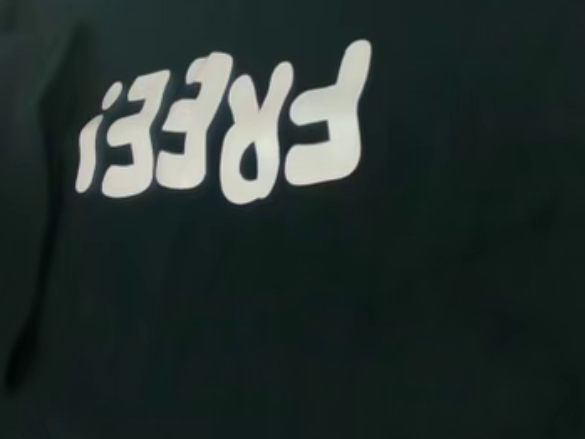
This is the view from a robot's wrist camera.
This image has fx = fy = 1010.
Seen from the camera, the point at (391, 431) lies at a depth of 26.8 centimeters.
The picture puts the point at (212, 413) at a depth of 32.7 centimeters.
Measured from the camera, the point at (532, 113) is 25.8 centimeters away.
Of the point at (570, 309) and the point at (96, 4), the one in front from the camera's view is the point at (570, 309).
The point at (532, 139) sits 25.6 centimeters from the camera.
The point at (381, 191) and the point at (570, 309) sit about 7.6 centimeters from each other.
